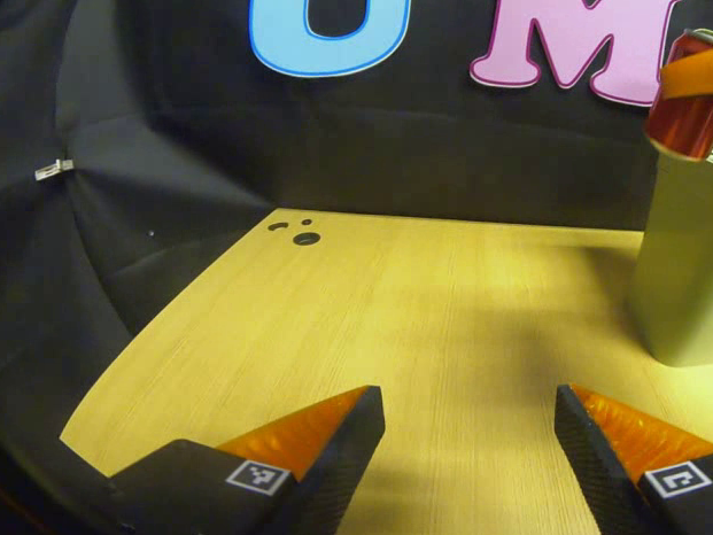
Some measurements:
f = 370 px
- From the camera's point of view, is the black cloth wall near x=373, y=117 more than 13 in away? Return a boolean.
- true
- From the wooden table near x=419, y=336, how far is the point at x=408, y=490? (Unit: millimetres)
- 229 mm
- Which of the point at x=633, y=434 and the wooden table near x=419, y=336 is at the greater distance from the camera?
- the wooden table near x=419, y=336
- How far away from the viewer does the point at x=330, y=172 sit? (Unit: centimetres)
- 69.0 cm
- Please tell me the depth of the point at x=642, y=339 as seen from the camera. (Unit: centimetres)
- 38.5 cm
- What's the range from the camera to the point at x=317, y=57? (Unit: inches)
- 20.2 in
